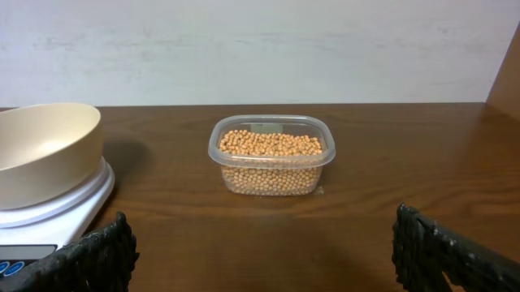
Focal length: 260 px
> my fingertips and the bowl at (51, 135), less than 87 cm apart? Write 1 for yes and 0 for no.
1
> How far to the left or right of where the gripper is pointing is the scale at (42, 226)?
23.2 cm left
> the depth at the scale at (42, 226)?
28.0 cm
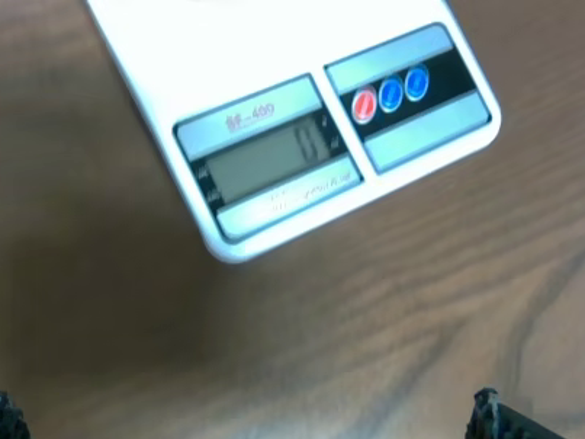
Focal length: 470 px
> my fingertips and the scale at (314, 99), less than 10 cm apart? Write 1 for yes and 0 for no.
0
